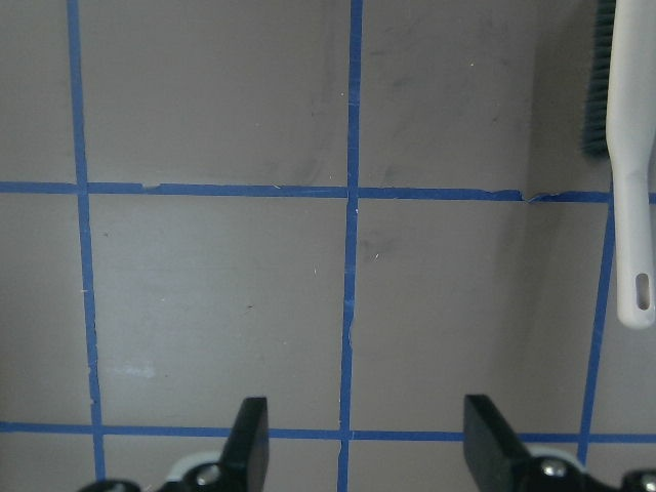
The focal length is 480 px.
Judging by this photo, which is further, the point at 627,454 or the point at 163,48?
the point at 627,454

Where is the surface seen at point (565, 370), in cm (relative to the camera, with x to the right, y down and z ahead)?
(22.9, 11.9, 46.2)

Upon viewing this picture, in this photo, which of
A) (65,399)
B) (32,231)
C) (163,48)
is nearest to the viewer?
(163,48)

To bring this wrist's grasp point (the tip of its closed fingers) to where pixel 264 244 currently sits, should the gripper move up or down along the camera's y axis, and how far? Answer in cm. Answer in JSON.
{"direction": "up", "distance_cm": 6.1}

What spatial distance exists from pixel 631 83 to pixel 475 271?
0.194m

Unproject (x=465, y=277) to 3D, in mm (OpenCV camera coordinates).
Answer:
(128, 28, 446)

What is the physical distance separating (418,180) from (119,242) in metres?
0.281

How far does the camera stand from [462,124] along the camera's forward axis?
42.1cm

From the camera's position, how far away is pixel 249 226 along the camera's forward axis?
43.8 centimetres

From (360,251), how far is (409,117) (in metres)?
0.128

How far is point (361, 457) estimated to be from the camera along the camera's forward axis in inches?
18.87

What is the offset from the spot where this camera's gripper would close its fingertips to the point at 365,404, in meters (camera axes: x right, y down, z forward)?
(0.023, 0.096, 0.308)

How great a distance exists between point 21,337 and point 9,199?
0.133 metres

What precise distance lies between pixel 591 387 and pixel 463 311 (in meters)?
0.152

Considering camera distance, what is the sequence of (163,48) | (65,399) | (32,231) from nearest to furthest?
1. (163,48)
2. (32,231)
3. (65,399)

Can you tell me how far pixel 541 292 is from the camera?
0.448 meters

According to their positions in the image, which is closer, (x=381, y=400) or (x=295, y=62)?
(x=295, y=62)

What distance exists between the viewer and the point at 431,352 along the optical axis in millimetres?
459

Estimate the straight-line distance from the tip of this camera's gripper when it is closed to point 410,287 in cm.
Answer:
29.5

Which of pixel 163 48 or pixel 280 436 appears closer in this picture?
pixel 163 48

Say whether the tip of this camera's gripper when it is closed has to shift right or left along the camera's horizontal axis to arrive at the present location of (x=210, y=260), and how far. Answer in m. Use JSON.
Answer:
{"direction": "left", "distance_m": 0.123}

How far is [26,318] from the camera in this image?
45.3 centimetres

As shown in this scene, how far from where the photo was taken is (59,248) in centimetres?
44.1

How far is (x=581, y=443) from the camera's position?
477 millimetres

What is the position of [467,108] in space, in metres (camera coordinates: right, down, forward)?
(0.122, -0.123, 0.419)

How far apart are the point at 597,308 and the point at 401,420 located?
21.7 centimetres

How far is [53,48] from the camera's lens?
409 millimetres
